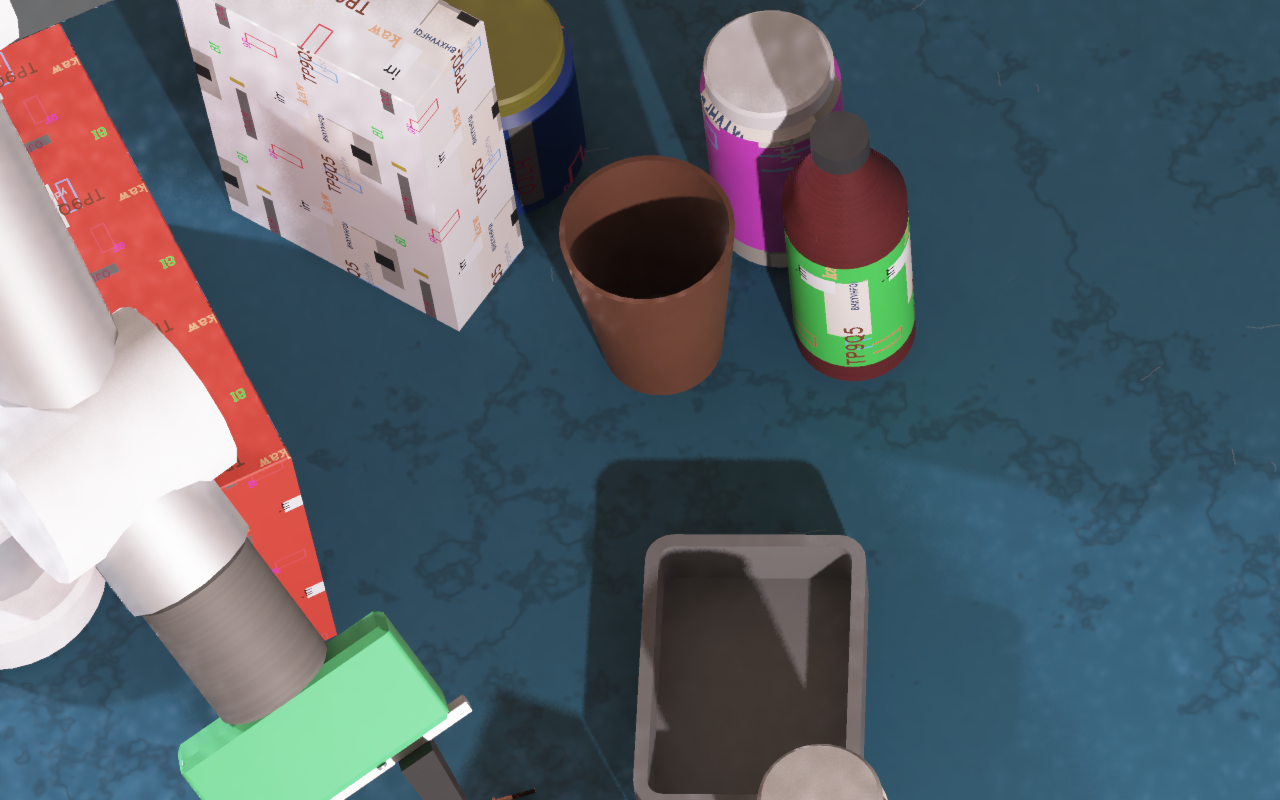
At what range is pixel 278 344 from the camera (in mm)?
2983

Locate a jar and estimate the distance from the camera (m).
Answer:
[764, 118], 2.859 m

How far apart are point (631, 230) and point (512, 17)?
13.1 cm

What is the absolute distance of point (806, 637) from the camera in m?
2.863

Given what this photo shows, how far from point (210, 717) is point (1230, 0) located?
69.0 cm

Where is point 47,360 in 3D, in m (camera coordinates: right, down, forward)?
(-0.252, -0.017, 2.366)

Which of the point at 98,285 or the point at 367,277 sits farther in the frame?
the point at 367,277

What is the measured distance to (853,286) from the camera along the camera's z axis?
112.70 inches

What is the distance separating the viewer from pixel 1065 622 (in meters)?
2.860

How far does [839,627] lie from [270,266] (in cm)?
38.5

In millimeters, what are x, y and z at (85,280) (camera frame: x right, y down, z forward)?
(-237, -51, 2381)

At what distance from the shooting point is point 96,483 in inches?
93.22

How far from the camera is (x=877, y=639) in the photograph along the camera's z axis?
2863 millimetres

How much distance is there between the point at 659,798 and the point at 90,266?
39.1 cm

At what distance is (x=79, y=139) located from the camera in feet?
9.308

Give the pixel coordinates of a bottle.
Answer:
[849,253]

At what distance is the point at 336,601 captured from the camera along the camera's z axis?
2899mm
